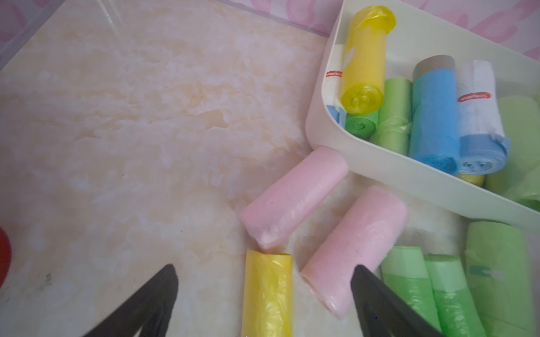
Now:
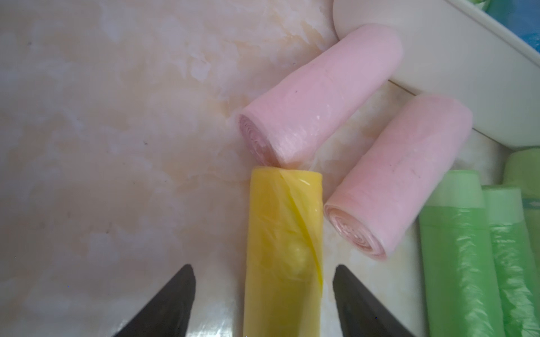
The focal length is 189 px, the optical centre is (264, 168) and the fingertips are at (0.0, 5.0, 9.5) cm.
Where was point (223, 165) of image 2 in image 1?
[229, 243]
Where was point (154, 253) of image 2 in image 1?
[182, 309]
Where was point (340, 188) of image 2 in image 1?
[310, 261]
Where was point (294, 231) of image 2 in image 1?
[270, 298]
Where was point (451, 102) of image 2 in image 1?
[388, 197]
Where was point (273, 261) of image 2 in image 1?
[256, 319]
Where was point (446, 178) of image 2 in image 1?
[395, 252]
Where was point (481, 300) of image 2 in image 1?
out of view
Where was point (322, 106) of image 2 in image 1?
[287, 211]
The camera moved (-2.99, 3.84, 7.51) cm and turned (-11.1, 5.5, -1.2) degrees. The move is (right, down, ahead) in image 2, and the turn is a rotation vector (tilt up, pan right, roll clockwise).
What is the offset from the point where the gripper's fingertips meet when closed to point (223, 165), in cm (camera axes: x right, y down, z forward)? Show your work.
Same point in image 1: (229, 243)
Lens distortion: small, but non-square pixels can throw off triangulation
Estimated depth ≈ 13.9 cm
Right of the camera = (x - centre x) * depth / focal length = (223 - 264) * 13.9 / 189 = -3.0 cm
Down from the camera = (y - centre y) * depth / focal length = (165 - 168) * 13.9 / 189 = -0.2 cm
Offset = (right, down, depth) - fingertips = (-3.0, -0.2, 13.9) - (0.0, 5.0, 9.5) = (-3.0, -5.2, 4.4) cm
If I closed now, would that point be between the fingertips? no
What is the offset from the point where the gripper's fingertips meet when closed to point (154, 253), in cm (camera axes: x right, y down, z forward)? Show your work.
Same point in image 1: (182, 309)
Lens distortion: small
Without the rotation = (182, 309) rotated by (11.1, -5.5, 1.2) degrees = (168, 262)
Parallax in x = 168 - 154 = 14 px
Pixels from centre = 168 - 264 = -96 px
Depth = (focal length * move right - pixels from centre * move ahead) / parallax = (189 * (-2.99) - (-96) * 7.51) / 14 = (-565.11 - (-720.96)) / 14 = 155.85 / 14 = 11.1 cm
Right of the camera ≈ -6.5 cm
Down from the camera ≈ 4.7 cm
Offset = (right, down, depth) - fingertips = (-6.5, 4.7, 11.1) - (0.0, 5.0, 9.5) = (-6.5, -0.3, 1.6) cm
If I closed now, would that point be between the fingertips? no
